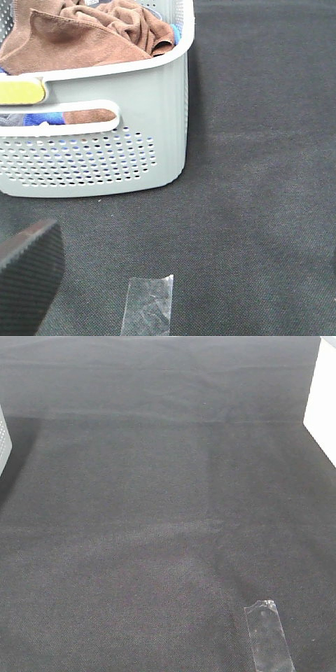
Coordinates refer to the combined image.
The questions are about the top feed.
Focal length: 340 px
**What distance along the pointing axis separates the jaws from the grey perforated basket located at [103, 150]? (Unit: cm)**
Close to 22.0 cm.

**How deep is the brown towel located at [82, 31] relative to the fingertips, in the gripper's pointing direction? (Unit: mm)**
Estimated 383 mm.

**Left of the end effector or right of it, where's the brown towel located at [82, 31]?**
From what I can see, left.

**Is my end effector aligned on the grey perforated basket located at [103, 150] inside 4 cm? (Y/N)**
N

